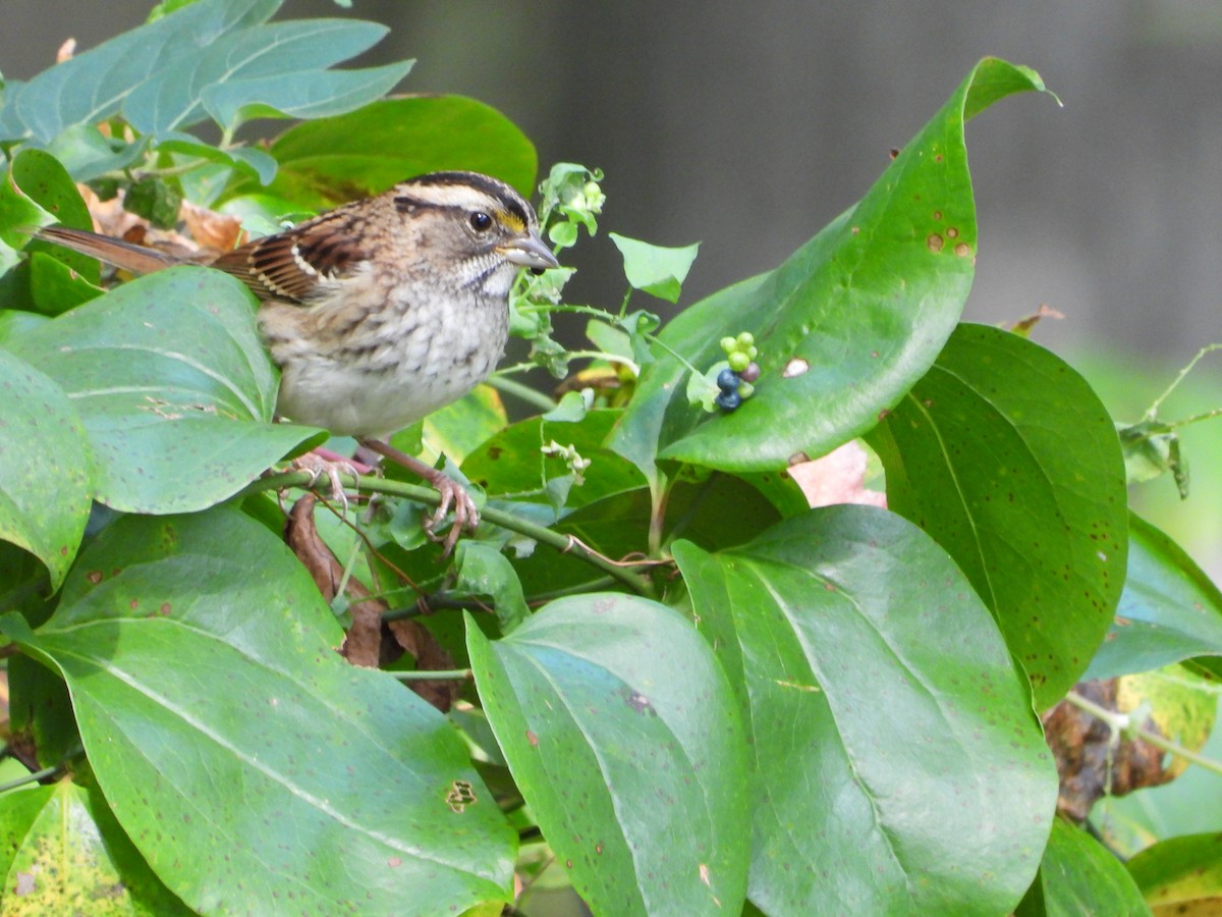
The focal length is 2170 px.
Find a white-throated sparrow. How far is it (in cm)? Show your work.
Location: (378, 305)
Opposite edges: (41, 234), (554, 264)
Size in the image = √((554 − 41)² + (264 − 234)²) = 514 px
Real size ≈ 15.5 cm
Distance from the camera = focal length × real size / size in the image = 2170 × 15.5 / 514 = 65.4 cm
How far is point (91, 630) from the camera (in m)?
0.417
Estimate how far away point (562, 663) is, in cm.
42.5
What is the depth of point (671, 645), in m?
0.427
